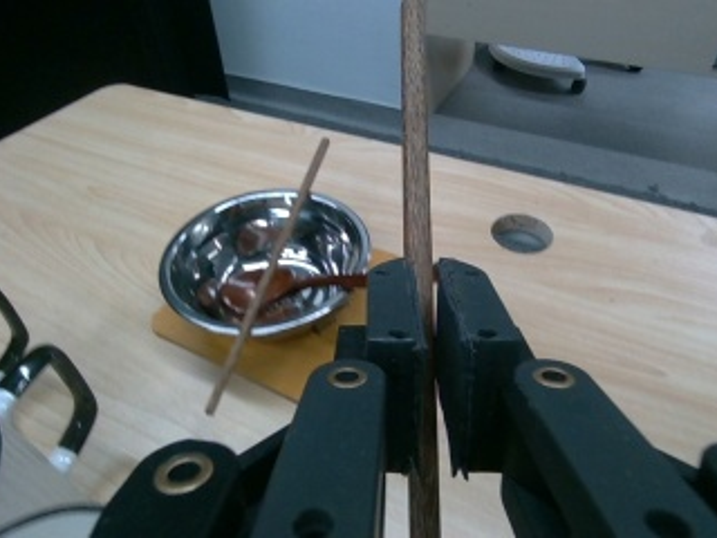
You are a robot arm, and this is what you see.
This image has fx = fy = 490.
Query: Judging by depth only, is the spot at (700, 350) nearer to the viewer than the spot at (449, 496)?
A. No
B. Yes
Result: A
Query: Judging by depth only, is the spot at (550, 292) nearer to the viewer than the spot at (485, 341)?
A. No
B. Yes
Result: A
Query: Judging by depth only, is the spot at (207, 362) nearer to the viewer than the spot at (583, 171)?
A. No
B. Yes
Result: B
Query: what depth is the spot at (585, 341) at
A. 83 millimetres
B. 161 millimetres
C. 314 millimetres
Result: C
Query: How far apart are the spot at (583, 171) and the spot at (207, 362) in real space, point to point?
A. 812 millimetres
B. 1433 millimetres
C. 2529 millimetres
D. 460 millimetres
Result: B
